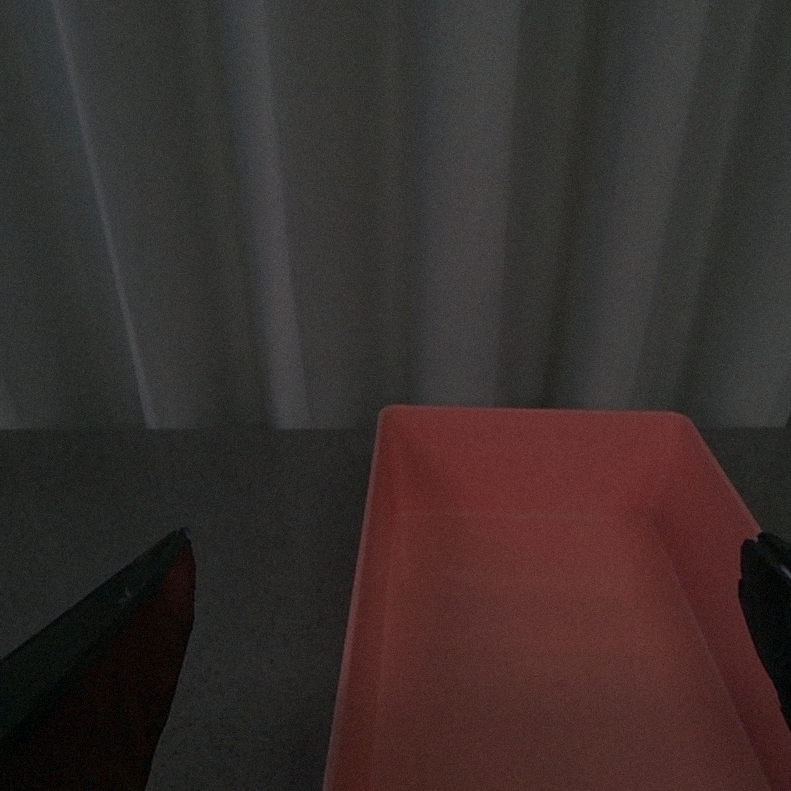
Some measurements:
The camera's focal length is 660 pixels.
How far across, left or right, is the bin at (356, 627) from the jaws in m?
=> left: 0.032
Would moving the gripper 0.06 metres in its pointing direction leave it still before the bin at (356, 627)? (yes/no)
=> Yes
